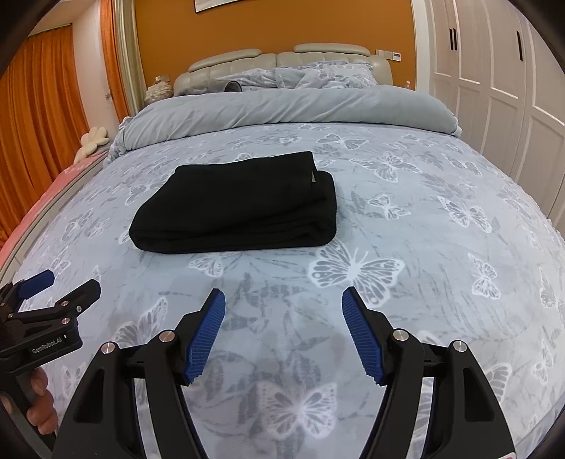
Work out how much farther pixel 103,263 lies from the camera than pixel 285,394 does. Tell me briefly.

Looks like 0.143 m.

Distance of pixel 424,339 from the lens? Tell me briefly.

0.171 m or so.

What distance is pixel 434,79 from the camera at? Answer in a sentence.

The depth is 1.318 m.

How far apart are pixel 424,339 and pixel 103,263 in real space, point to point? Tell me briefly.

Around 0.492 m.

